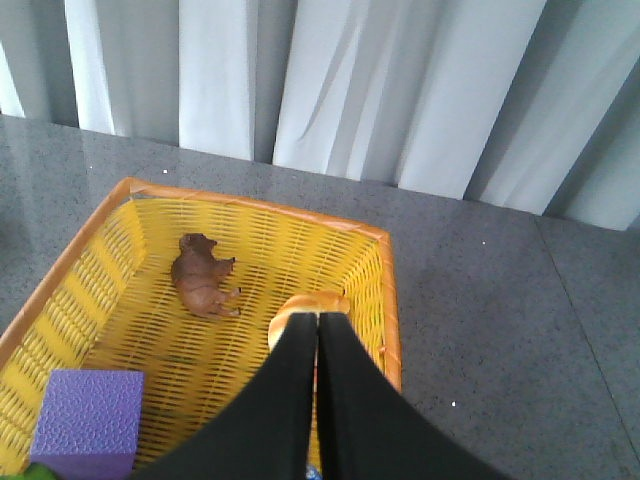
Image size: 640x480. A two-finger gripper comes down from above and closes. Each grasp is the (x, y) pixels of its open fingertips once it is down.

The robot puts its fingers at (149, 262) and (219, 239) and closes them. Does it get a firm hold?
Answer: No

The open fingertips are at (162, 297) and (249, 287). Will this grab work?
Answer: Yes

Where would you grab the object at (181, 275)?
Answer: [[167, 293], [240, 267]]

